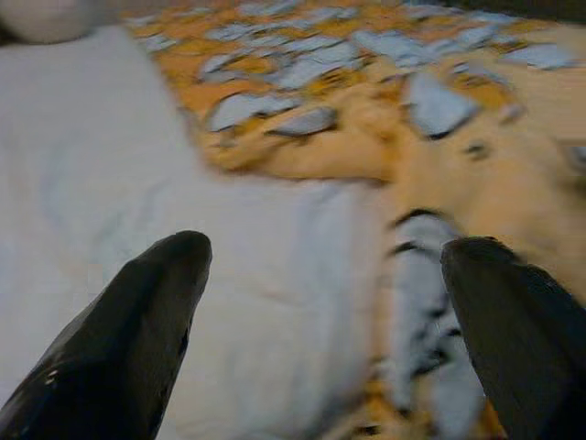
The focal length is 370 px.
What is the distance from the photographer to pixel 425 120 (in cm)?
34.1

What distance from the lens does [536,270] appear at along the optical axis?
0.076 m

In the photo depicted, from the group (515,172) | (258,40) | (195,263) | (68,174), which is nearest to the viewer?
(195,263)

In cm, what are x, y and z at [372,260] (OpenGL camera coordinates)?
(6.6, -3.4, -32.1)

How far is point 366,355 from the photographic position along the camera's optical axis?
0.932ft

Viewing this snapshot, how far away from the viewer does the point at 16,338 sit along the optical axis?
0.892 feet

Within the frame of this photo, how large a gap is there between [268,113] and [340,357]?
341 mm

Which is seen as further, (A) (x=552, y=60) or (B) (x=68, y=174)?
(A) (x=552, y=60)

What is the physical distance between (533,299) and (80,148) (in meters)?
0.538

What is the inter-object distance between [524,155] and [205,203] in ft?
0.981

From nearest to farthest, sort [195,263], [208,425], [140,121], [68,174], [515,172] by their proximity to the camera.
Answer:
[195,263]
[208,425]
[515,172]
[68,174]
[140,121]

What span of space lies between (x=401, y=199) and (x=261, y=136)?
0.534 ft

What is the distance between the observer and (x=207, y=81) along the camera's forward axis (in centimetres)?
62.8

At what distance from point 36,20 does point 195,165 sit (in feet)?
2.631

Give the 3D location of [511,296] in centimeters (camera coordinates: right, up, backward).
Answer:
(4.1, -1.4, -7.1)

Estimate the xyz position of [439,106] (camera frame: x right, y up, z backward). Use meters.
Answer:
(0.136, 0.108, -0.353)

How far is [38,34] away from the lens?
3.007 feet

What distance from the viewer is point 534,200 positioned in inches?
12.33

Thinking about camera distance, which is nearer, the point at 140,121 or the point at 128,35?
the point at 140,121

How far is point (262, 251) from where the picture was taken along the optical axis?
1.074ft

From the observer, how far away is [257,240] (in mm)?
336

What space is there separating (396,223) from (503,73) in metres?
0.399
